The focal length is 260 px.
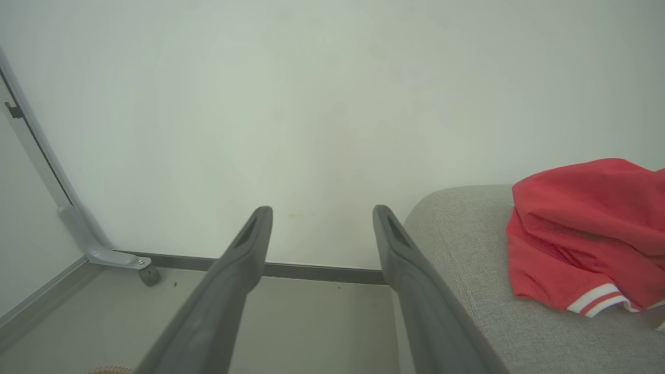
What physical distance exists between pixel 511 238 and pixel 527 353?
0.362ft

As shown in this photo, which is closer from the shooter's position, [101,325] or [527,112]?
[527,112]

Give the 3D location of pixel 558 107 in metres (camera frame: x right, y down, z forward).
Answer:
(0.370, -0.162, 0.402)

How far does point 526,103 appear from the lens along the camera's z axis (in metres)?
0.408

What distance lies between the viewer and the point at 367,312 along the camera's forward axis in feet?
2.019

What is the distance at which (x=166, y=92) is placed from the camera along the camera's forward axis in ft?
1.627

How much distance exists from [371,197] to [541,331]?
379mm

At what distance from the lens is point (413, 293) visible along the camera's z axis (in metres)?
0.070

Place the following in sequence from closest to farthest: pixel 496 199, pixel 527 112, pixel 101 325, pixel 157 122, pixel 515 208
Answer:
1. pixel 515 208
2. pixel 496 199
3. pixel 527 112
4. pixel 157 122
5. pixel 101 325

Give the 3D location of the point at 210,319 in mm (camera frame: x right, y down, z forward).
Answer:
(-31, 28, 63)

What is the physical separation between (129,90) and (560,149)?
0.836 meters

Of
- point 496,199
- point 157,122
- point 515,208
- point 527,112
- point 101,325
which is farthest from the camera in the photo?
point 101,325

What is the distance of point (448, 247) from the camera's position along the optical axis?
31.7cm

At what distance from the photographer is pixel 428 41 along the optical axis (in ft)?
1.272

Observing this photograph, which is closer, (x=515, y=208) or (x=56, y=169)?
(x=515, y=208)

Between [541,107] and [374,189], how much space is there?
1.030ft

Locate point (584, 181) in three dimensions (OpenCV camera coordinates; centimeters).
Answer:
(23.2, -2.3, 22.5)

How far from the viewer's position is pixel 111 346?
558mm

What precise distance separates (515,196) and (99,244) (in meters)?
1.008

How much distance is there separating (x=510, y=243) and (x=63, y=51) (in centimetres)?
84.9

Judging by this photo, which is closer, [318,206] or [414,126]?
[414,126]

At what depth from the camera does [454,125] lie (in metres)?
0.445

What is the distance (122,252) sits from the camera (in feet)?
2.541
